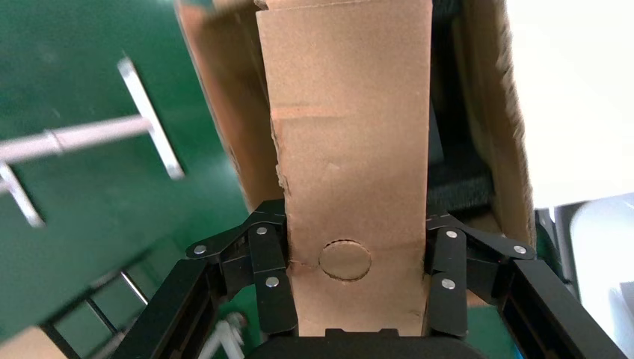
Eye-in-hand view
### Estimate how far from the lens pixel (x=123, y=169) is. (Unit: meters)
Maybe 1.504 meters.

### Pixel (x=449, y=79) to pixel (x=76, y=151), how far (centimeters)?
169.3 centimeters or so.

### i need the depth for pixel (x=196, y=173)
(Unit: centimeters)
Close to 142.7 centimeters.

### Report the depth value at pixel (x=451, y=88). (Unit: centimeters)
Somewhere near 51.0 centimeters.

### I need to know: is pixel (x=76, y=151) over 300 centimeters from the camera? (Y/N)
N

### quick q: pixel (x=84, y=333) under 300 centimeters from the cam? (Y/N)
Y

